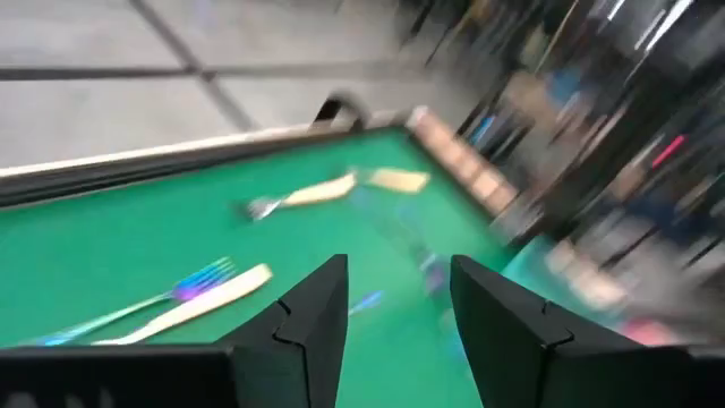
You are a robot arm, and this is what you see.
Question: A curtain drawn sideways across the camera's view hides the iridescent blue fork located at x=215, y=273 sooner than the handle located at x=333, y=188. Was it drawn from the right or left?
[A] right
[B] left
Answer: [B]

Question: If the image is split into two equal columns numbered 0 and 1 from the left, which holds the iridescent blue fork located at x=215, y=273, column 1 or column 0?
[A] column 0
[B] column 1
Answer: [A]

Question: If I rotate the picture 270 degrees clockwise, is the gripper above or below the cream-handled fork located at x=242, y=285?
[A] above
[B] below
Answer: [A]

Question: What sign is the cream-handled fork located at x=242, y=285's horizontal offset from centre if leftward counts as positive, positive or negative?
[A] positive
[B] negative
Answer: [A]

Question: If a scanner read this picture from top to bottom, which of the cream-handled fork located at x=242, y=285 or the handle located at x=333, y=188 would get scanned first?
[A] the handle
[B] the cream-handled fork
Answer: [A]

